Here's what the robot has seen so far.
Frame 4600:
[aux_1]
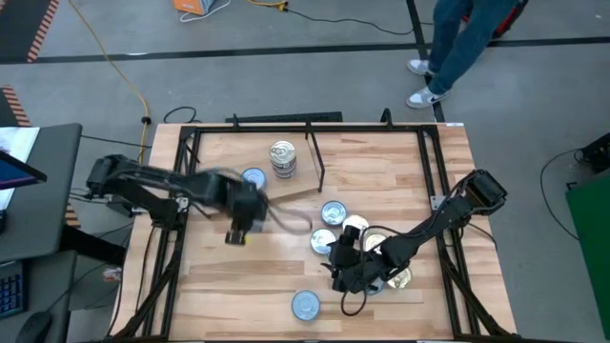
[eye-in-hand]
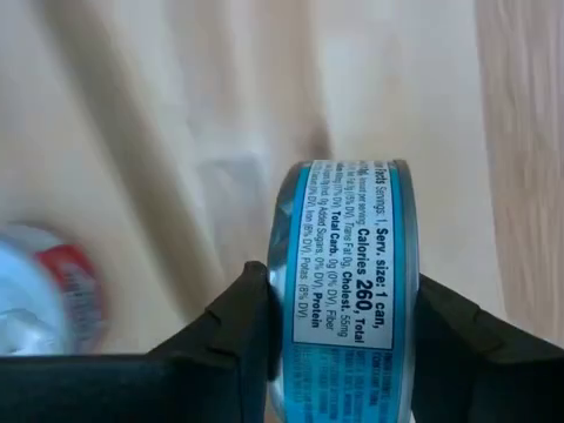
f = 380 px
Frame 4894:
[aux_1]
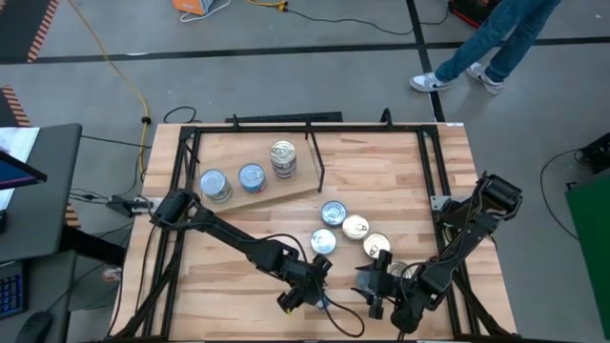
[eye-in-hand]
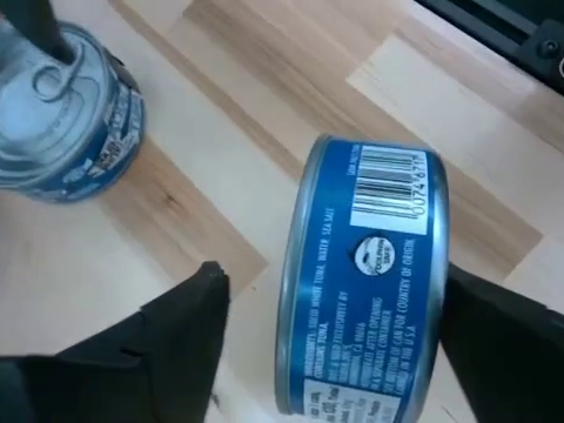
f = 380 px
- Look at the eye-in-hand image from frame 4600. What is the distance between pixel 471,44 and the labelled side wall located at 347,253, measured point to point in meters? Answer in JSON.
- {"estimate_m": 0.174}
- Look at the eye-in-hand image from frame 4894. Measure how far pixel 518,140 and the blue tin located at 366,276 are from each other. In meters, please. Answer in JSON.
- {"estimate_m": 0.125}
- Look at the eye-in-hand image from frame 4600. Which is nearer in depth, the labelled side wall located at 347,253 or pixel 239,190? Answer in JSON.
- {"estimate": "labelled side wall located at 347,253"}
